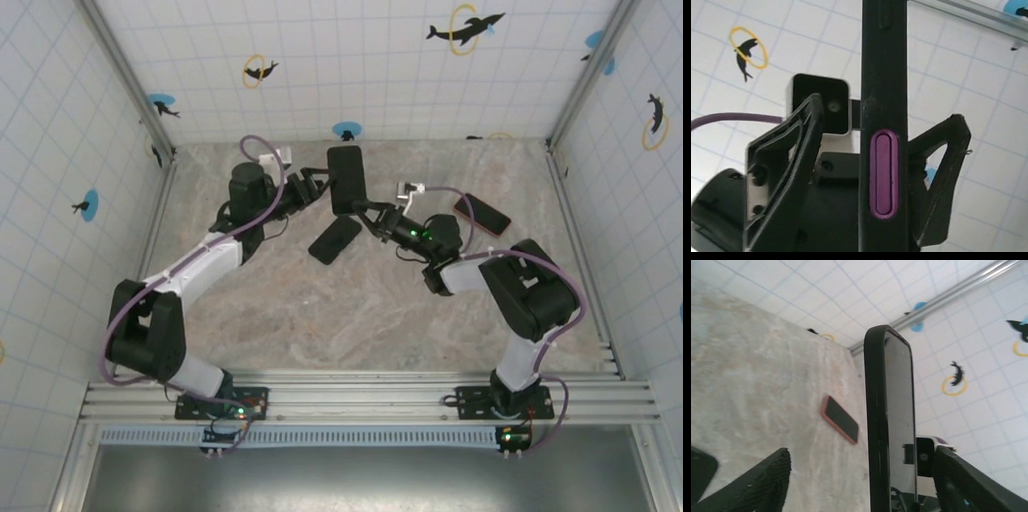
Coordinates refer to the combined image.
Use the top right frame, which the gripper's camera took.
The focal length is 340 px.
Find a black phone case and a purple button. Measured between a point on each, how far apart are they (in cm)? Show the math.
Black phone case: at (885, 84), depth ≈ 8.4 cm
Purple button: at (883, 173), depth ≈ 8.1 cm
Gap across the image ≈ 2.2 cm
Depth gap = 8.4 - 8.1 = 0.3 cm
Distance = √(gap across the image² + depth gap²) = √(2.2² + 0.3²) = 2.2 cm
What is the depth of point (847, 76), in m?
0.721
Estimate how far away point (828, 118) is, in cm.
23.5
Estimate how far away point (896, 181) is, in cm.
8.1
